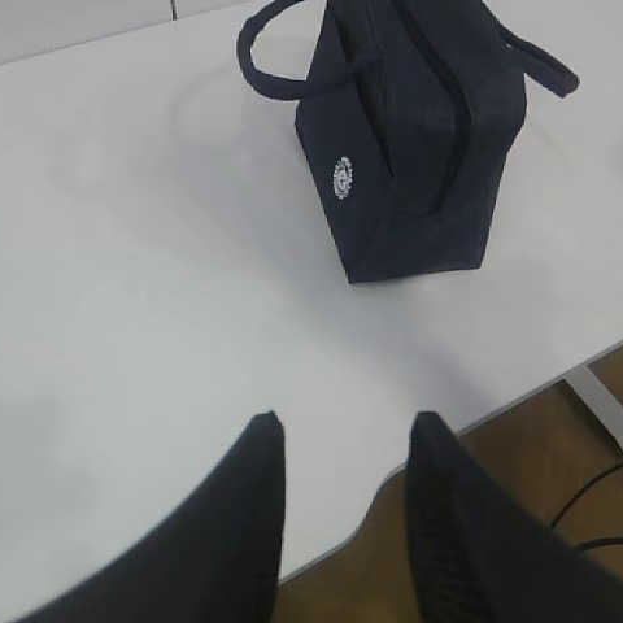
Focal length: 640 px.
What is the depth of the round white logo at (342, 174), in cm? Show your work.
True size ≈ 3.4 cm
Endpoints: (342, 156), (342, 199)
Size in the image = 199 − 156 = 43 px
Depth = focal length × true size / size in the image = 640 × 3.4 / 43 = 50.6 cm
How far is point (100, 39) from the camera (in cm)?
69.1
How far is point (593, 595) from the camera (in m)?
0.065
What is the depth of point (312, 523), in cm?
43.0
